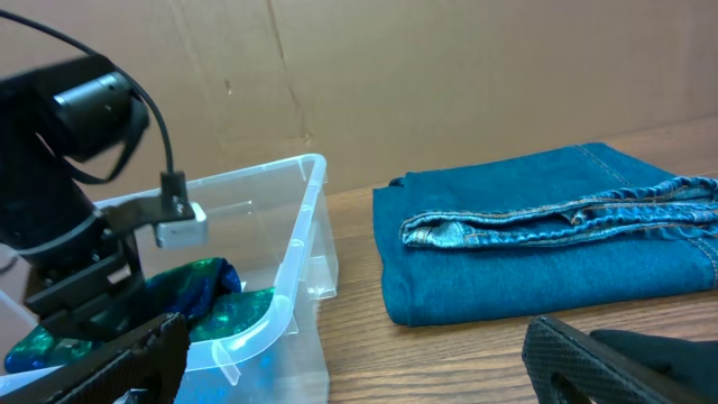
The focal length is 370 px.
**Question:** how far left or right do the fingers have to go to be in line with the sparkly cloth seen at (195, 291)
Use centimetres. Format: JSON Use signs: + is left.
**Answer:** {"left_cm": 13.7}

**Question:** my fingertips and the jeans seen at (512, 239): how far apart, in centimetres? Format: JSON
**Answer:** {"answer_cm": 26.5}

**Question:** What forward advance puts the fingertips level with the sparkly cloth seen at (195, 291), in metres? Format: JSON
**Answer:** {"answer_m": 0.175}

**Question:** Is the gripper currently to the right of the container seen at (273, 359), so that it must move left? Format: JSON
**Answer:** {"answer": true}

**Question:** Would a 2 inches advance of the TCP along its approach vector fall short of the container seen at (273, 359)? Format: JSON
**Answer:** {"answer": true}

